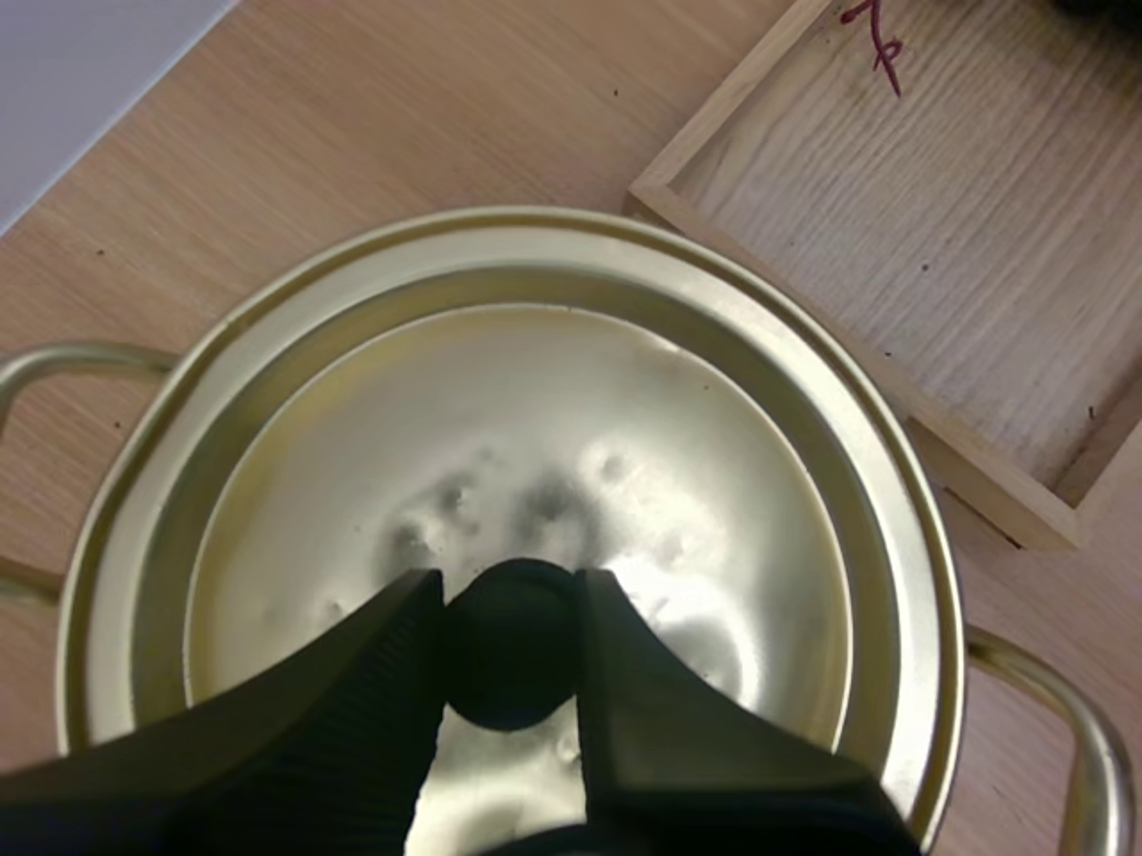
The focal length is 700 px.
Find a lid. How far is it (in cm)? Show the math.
Location: (470, 391)
Opposite edges: (119, 456), (947, 549)
Size in the image = √((947 - 119)² + (549 - 456)²) = 833 px
Physical size ≈ 16.3 cm
Depth = focal length × physical size / size in the image = 700 × 16.3 / 833 = 13.7 cm
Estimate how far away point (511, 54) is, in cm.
22.7
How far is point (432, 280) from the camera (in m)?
0.142
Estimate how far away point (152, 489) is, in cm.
13.3
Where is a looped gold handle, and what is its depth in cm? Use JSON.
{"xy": [77, 357], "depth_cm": 13.0}
